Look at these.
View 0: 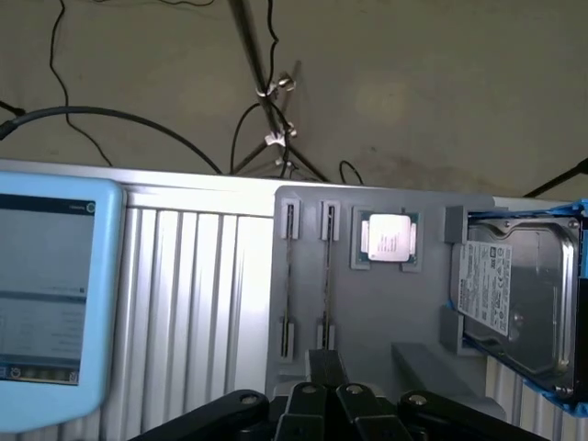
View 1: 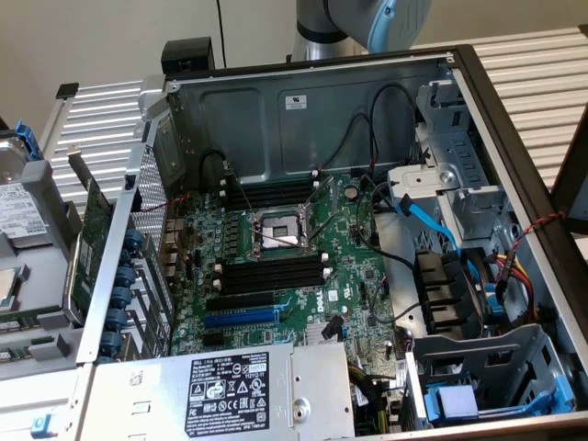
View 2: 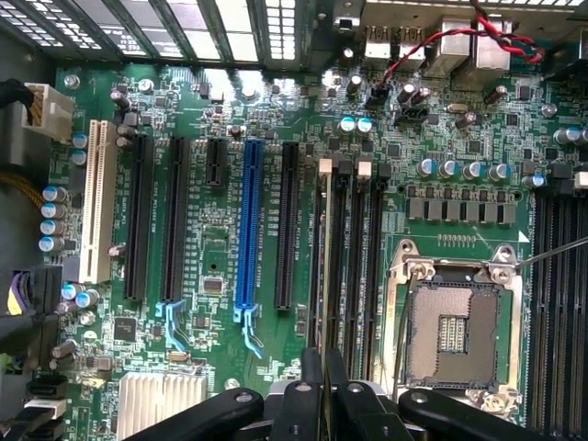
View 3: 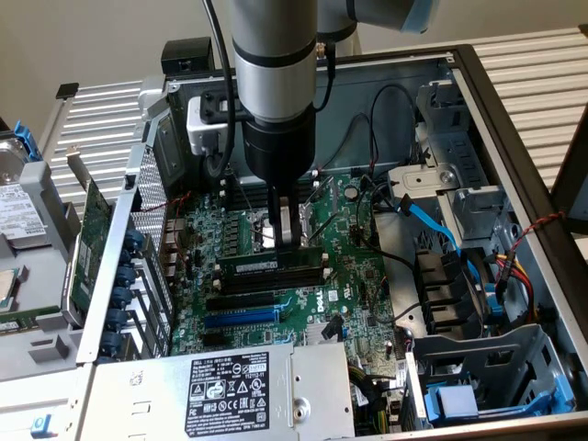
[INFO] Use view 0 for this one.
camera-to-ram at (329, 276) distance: 33.4 cm.
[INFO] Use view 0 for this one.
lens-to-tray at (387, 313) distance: 33.9 cm.
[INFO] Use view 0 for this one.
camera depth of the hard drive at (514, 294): 23.6 cm.
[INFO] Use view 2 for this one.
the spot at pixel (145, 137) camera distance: 19.4 cm.
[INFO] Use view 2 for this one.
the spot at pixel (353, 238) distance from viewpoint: 20.1 cm.
